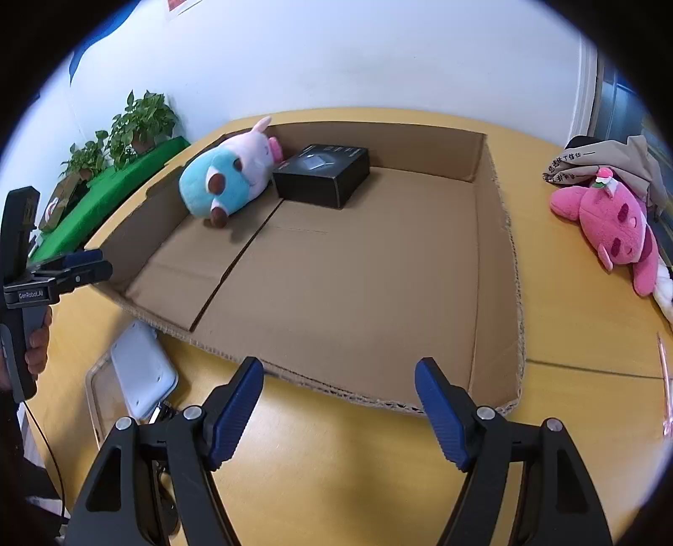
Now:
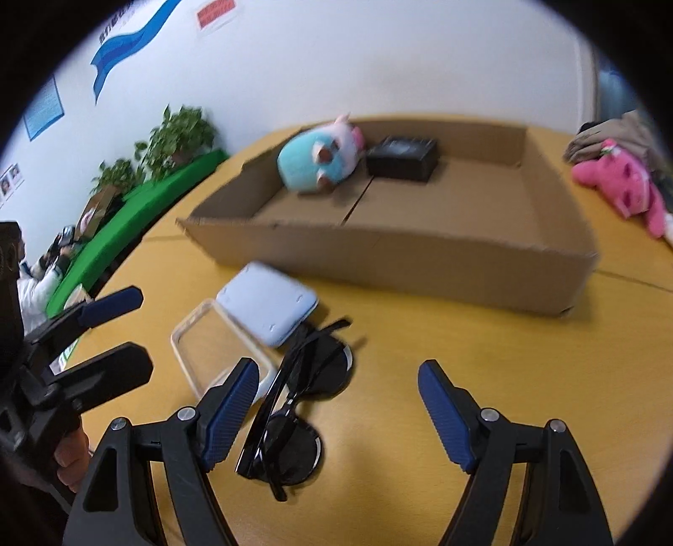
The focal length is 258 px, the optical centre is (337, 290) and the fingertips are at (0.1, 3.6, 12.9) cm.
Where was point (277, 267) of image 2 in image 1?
[157, 328]
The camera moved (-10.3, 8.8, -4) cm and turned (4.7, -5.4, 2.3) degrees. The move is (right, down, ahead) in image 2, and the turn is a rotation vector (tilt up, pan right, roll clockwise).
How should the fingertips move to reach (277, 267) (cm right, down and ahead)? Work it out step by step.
Same point in image 1: (157, 328)
Lens distortion: too large to triangulate
Depth ≈ 27.9 cm
Right of the camera ≈ -6.7 cm
Down from the camera ≈ -2.6 cm
Offset = (right, down, depth) − fingertips = (-6.7, -2.6, 27.9) − (0.1, 3.6, 12.9) = (-6.8, -6.2, 15.0) cm
Between the fingers? no
